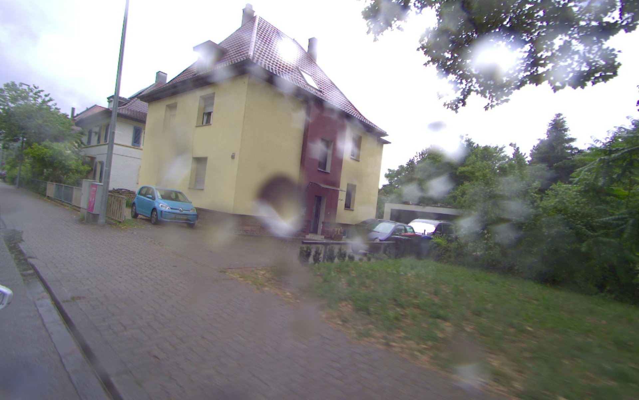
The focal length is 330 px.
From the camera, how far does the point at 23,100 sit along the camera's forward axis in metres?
21.7

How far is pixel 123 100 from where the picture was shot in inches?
1128

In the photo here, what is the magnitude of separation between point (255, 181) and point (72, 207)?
868cm

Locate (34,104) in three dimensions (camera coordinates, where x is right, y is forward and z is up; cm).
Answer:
(-1882, 2156, 657)

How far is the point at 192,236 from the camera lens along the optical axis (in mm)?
10970

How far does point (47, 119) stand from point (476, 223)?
1243 inches

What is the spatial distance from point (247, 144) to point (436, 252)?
8.82m

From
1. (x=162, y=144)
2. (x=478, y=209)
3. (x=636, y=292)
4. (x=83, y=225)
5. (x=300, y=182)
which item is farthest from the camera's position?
(x=162, y=144)

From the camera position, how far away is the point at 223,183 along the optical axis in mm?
14456

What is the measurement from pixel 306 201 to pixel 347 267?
906cm

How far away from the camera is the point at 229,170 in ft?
46.7

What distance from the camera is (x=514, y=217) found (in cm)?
1073

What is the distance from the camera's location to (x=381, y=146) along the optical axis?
930 inches

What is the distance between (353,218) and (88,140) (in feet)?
84.7

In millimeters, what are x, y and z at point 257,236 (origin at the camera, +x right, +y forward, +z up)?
(-2746, 14248, -1163)

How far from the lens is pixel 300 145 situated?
54.1ft

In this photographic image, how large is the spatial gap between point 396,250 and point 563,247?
16.4 ft

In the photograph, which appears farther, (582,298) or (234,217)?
(234,217)

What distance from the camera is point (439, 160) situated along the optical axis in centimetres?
3988

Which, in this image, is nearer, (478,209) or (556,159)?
(478,209)

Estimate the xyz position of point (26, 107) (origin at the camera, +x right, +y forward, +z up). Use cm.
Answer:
(-1914, 2133, 635)

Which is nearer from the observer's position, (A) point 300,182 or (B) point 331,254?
(B) point 331,254

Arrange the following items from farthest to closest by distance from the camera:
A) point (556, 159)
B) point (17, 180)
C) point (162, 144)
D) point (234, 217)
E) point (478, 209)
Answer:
point (556, 159)
point (17, 180)
point (162, 144)
point (234, 217)
point (478, 209)
